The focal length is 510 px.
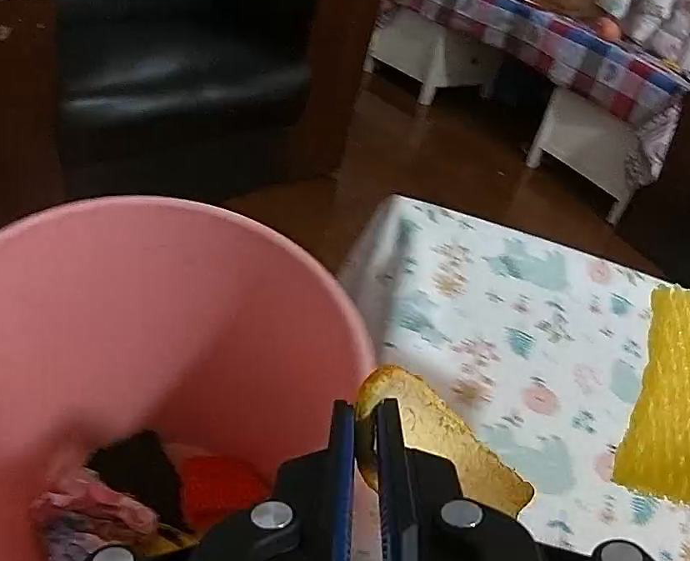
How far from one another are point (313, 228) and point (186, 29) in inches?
23.62

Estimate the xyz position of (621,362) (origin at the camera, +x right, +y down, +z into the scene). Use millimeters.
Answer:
(187, 55, 310)

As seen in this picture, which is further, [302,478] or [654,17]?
[654,17]

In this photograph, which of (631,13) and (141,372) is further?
(631,13)

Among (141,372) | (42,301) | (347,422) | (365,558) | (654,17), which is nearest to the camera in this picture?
(347,422)

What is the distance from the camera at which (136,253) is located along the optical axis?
289 millimetres

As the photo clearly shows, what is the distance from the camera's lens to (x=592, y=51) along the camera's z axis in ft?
4.37

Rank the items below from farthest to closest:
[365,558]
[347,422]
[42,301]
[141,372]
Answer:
[141,372] > [42,301] > [365,558] > [347,422]

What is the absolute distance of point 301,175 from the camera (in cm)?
127.8

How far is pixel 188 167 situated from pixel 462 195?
79.9 cm

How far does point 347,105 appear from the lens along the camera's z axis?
120.4 cm

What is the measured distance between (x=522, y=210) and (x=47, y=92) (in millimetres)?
1277

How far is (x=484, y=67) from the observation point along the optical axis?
203.8 cm

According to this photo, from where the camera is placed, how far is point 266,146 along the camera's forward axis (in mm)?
1136

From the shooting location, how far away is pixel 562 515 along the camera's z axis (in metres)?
0.22

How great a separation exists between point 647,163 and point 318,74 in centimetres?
95.7

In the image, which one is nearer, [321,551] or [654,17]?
[321,551]

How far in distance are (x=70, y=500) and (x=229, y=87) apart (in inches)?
34.10

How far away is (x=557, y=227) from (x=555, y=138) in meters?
0.38

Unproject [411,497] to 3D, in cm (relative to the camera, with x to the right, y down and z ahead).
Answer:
(1.1, 3.7, 8.3)

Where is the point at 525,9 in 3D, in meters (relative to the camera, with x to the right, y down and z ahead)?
(0.584, -0.896, 1.450)

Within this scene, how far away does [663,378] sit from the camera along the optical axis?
0.489ft

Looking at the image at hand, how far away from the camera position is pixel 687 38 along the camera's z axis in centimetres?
143.8
